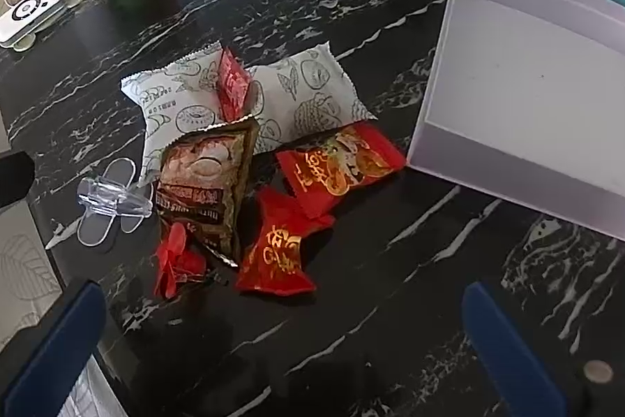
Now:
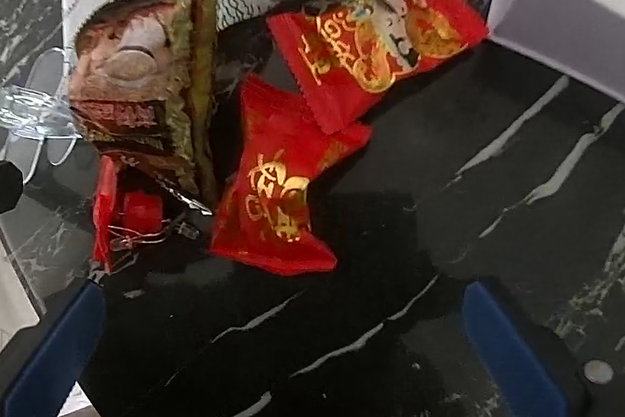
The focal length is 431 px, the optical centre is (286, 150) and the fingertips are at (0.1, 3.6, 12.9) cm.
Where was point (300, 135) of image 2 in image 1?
[294, 219]
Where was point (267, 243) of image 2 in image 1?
[274, 280]
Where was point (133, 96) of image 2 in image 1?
[206, 185]
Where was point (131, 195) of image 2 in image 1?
[187, 251]
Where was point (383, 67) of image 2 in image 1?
[342, 182]
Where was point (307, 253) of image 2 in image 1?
[299, 283]
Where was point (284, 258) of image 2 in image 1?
[284, 288]
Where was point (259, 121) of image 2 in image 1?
[270, 210]
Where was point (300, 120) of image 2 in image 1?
[294, 210]
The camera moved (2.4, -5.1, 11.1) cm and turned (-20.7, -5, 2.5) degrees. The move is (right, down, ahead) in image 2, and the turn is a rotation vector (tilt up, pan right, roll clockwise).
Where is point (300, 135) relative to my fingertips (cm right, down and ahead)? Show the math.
Same point in image 1: (294, 219)
Lens distortion: small
With the camera's turn undone = (294, 219) rotated by (20.7, 5, -2.5) degrees = (332, 60)
Parallax in y = 60 - 135 = -75 px
Pixels from centre = 60 - 150 = -90 px
Depth = (focal length × move down - pixels from centre × move ahead) / parallax = (431 × (-5.1) - (-90) × 11.1) / (-75) = (-2198.1 - (-999)) / (-75) = -1199.1 / (-75) = 16.0 cm
Right of the camera = (x - centre x) × depth / focal length = (300 - 286) × 16.0 / 431 = 0.5 cm
Down from the camera = (y - centre y) × depth / focal length = (135 - 150) × 16.0 / 431 = -0.6 cm
Offset = (right, down, depth) - fingertips = (0.5, -0.6, 16.0) - (0.1, 3.6, 12.9) = (0.4, -4.2, 3.1) cm
Between the fingers? no
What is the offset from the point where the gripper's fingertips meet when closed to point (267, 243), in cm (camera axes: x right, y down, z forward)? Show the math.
Same point in image 1: (274, 280)
Lens distortion: small
With the camera's turn undone = (274, 280) rotated by (20.7, 5, -2.5) degrees = (314, 120)
Parallax in y = 120 - 243 = -123 px
Pixels from centre = 120 - 150 = -30 px
Depth = (focal length × move down - pixels from centre × move ahead) / parallax = (431 × (-5.1) - (-30) × 11.1) / (-123) = (-2198.1 - (-333)) / (-123) = -1865.1 / (-123) = 15.2 cm
Right of the camera = (x - centre x) × depth / focal length = (267 - 286) × 15.2 / 431 = -0.7 cm
Down from the camera = (y - centre y) × depth / focal length = (243 - 150) × 15.2 / 431 = 3.3 cm
Offset = (right, down, depth) - fingertips = (-0.7, 3.3, 15.2) - (0.1, 3.6, 12.9) = (-0.8, -0.3, 2.3) cm
Between the fingers? no
